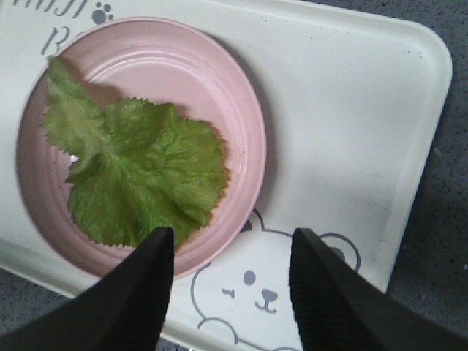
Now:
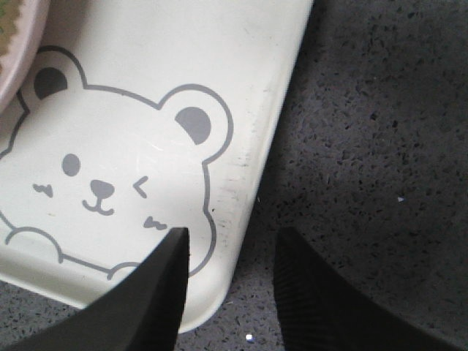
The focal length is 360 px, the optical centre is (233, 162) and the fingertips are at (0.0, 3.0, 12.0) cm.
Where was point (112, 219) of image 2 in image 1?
[275, 315]
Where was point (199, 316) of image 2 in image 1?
out of view
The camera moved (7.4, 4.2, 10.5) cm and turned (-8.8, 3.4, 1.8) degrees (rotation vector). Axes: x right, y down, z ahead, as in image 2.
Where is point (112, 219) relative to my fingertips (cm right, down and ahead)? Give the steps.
Same point in image 1: (275, 315)
Lens distortion: small
With the camera's turn undone = (275, 315) rotated by (8.8, -3.4, -1.8) degrees = (256, 252)
Disparity in x = 256 - 112 = 144 px
Pixels from centre = 256 - 233 = 23 px
Depth = (focal length * move right - pixels from centre * move ahead) / disparity = (360 * 7.4 - 23 * 10.5) / 144 = (2664 - 241.5) / 144 = 2422.5 / 144 = 16.8 cm
Right of the camera = (x - centre x) * depth / focal length = (112 - 233) * 16.8 / 360 = -5.6 cm
Down from the camera = (y - centre y) * depth / focal length = (219 - 162) * 16.8 / 360 = 2.7 cm
Offset = (right, down, depth) - fingertips = (-5.6, 2.7, 16.8) - (0.0, 3.0, 12.0) = (-5.6, -0.3, 4.8) cm
Would the fingertips close on that exact spot? no
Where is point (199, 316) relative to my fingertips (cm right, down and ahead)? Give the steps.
Same point in image 1: out of view, so can't triangulate
Depth ≈ 15.8 cm
Right of the camera = (x - centre x) * depth / focal length = (199 - 233) * 15.8 / 360 = -1.5 cm
Down from the camera = (y - centre y) * depth / focal length = (316 - 162) * 15.8 / 360 = 6.8 cm
Offset = (right, down, depth) - fingertips = (-1.5, 6.8, 15.8) - (0.0, 3.0, 12.0) = (-1.5, 3.8, 3.8) cm
Would the fingertips close on that exact spot? no
